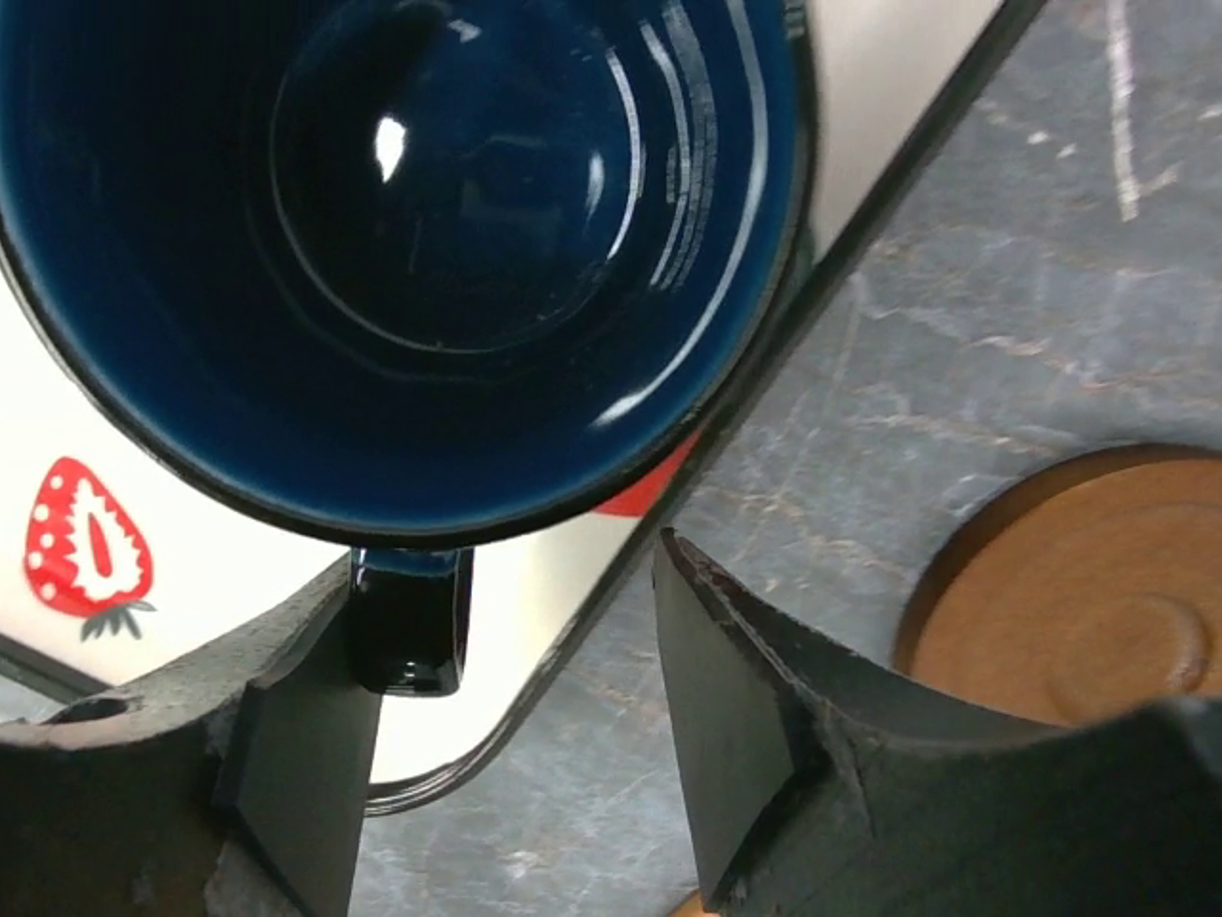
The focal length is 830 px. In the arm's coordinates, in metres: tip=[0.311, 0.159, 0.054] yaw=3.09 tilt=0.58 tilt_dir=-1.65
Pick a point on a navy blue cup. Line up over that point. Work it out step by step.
Navy blue cup: at (386, 224)
Where the gripper would land: (522, 476)
Gap right in the image: about -0.023 m
Gap up in the image: about 0.058 m
Image right, in the arm's axes = (cos(yaw), sin(yaw)) = (cos(3.09), sin(3.09)) = (-0.999, 0.052)
Image up, in the arm's axes = (-sin(yaw), cos(yaw)) = (-0.052, -0.999)
Move = gap right * image right + gap up * image up = -0.023 * (-0.999, 0.052) + 0.058 * (-0.052, -0.999) = (0.020, -0.059) m
Goal = tip + move = (0.311, 0.159) + (0.020, -0.059) = (0.331, 0.100) m
Distance to move = sqrt(0.020^2 + (-0.059)^2) = 0.062 m
Lined up before the move (within 0.02 m)? 0.062 >= 0.02, so no
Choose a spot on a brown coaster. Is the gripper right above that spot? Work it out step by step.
Brown coaster: at (1135, 583)
Where the gripper would land: (522, 476)
Gap right in the image: about 0.146 m
Gap up in the image: about -0.026 m
Image right, in the arm's axes = (cos(yaw), sin(yaw)) = (cos(3.09), sin(3.09)) = (-0.999, 0.052)
Image up, in the arm's axes = (-sin(yaw), cos(yaw)) = (-0.052, -0.999)
Move = gap right * image right + gap up * image up = 0.146 * (-0.999, 0.052) + (-0.026) * (-0.052, -0.999) = (-0.145, 0.034) m
Goal = tip + move = (0.311, 0.159) + (-0.145, 0.034) = (0.166, 0.193) m
Distance to move = sqrt((-0.145)^2 + 0.034^2) = 0.149 m
Lined up (within 0.02 m)? 0.149 >= 0.02, so no
